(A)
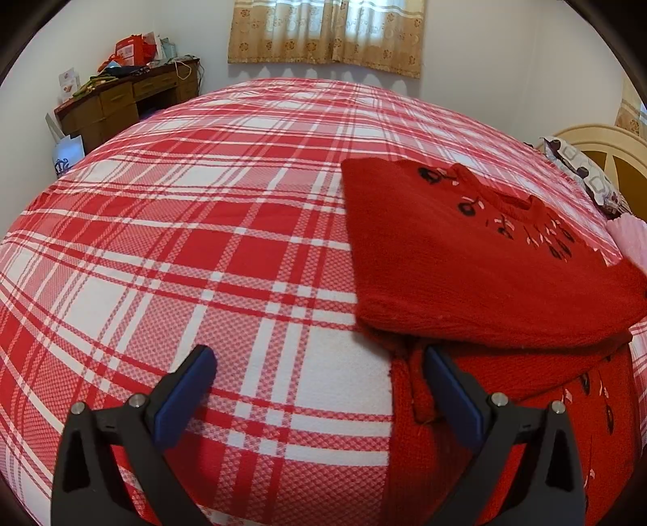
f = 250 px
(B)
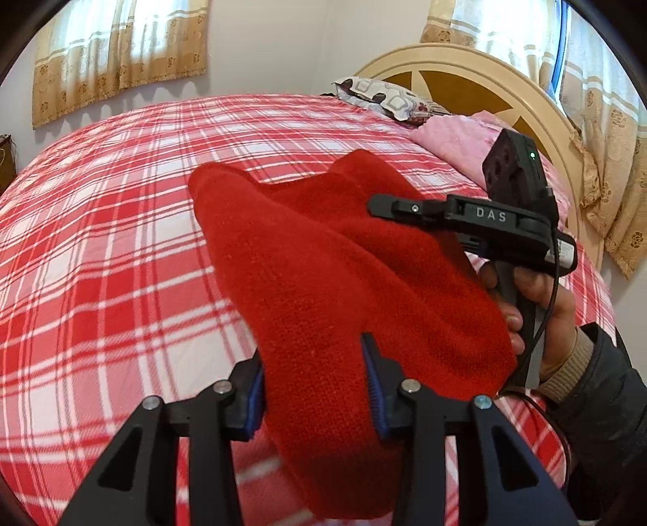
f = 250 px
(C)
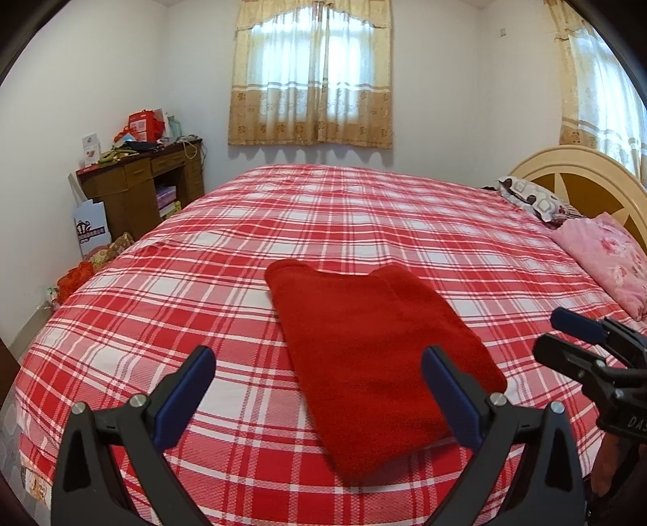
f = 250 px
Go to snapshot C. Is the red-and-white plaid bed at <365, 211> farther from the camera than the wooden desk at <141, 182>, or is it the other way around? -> the wooden desk
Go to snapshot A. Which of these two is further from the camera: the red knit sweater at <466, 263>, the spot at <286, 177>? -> the spot at <286, 177>
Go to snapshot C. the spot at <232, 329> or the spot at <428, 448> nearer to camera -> the spot at <428, 448>
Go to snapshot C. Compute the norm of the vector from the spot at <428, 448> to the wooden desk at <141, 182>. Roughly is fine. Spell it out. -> one hundred ninety-four centimetres
